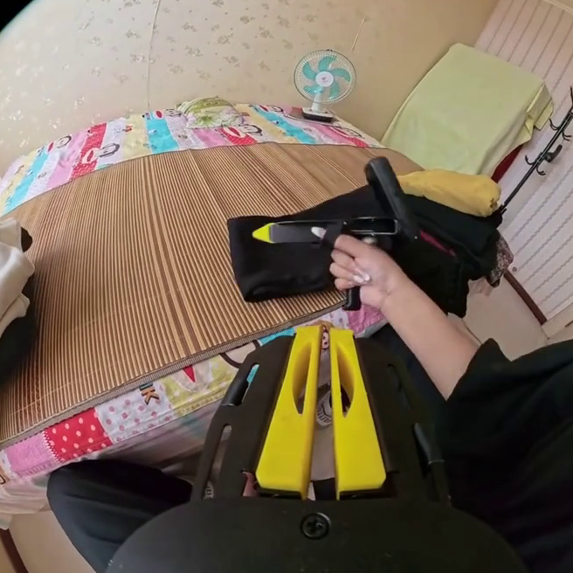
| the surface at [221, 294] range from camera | 44.3 cm |
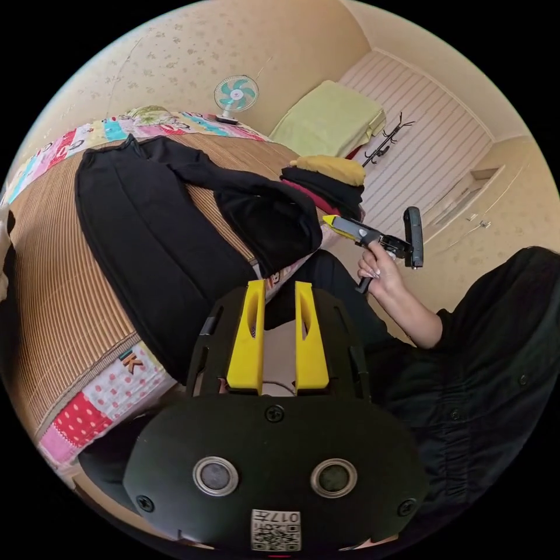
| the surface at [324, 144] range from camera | 145.4 cm |
